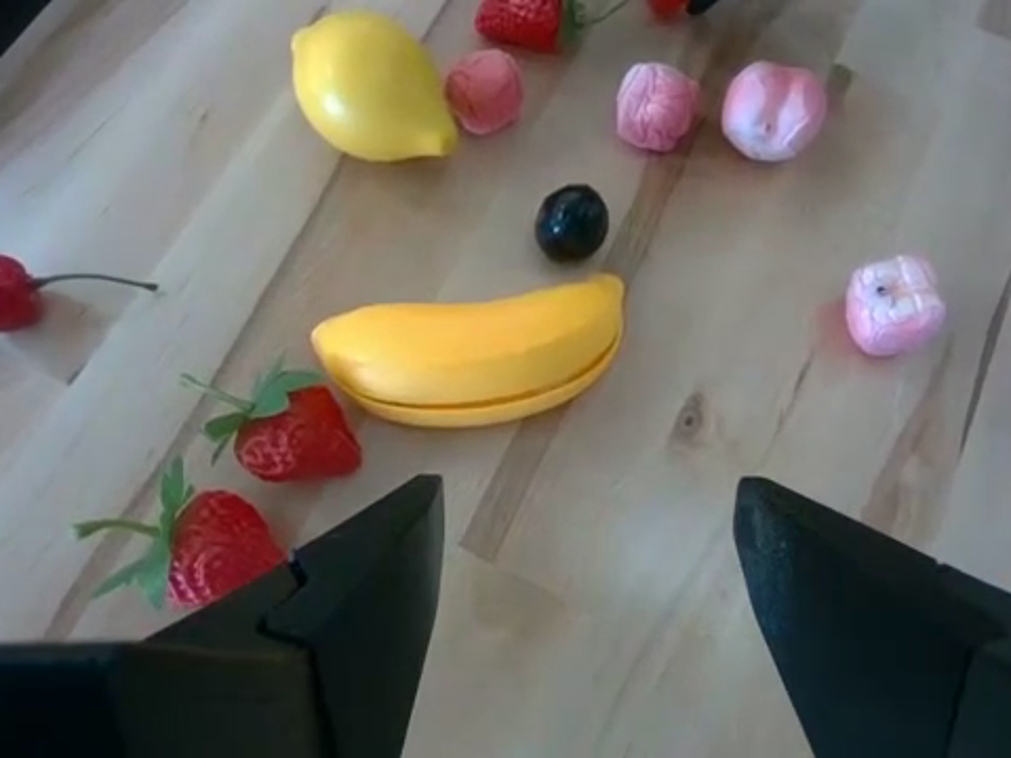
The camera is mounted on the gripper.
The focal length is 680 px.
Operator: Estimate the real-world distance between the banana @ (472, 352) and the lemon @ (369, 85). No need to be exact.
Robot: The real-world distance between the banana and the lemon is approximately 91 mm.
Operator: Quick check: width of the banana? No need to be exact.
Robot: The estimated width of the banana is 35 mm.
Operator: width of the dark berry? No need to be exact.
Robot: The width across the dark berry works out to 23 mm.
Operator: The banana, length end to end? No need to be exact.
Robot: Along its longest axis, the banana measures 86 mm.
